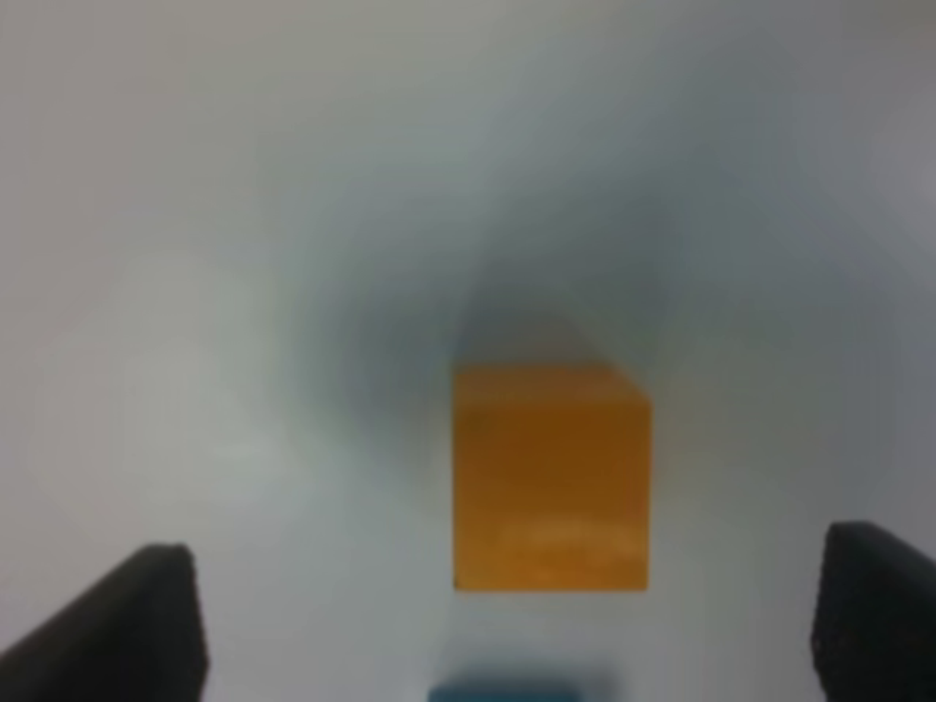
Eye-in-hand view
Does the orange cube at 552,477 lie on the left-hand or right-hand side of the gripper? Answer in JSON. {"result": "right"}
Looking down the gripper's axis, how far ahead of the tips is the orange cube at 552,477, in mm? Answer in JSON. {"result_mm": 59}
